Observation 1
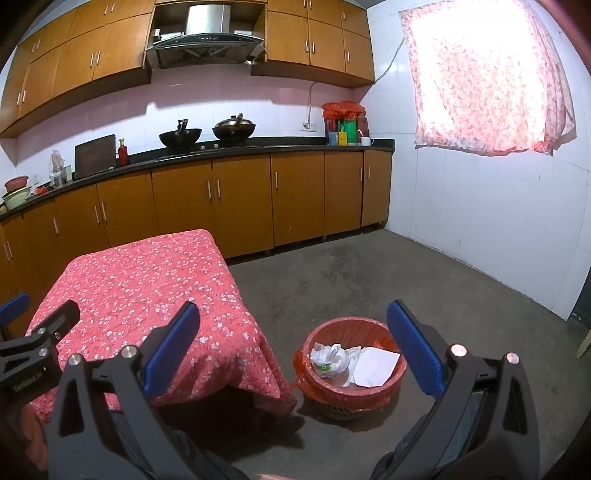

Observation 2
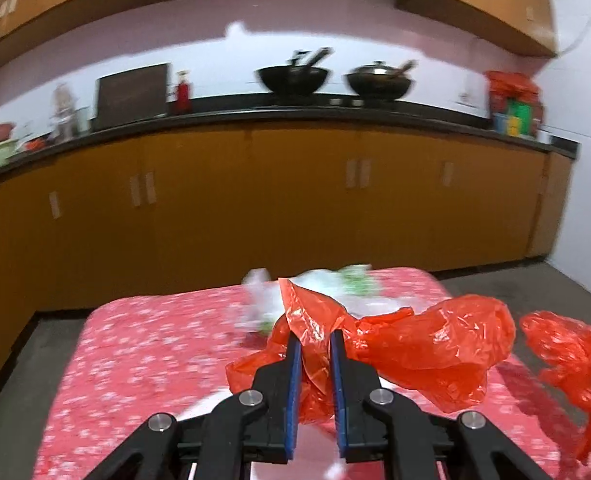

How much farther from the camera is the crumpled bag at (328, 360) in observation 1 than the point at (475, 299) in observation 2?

38 cm

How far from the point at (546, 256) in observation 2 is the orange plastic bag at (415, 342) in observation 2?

218 cm

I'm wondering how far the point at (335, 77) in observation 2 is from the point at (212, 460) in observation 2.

165 cm

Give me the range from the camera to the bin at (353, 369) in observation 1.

50 cm

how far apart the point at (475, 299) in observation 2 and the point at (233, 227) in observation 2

98 cm

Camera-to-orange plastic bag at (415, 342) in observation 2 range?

10 cm

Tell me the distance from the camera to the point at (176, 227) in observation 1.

126 cm

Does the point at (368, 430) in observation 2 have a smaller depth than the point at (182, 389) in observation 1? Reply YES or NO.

YES

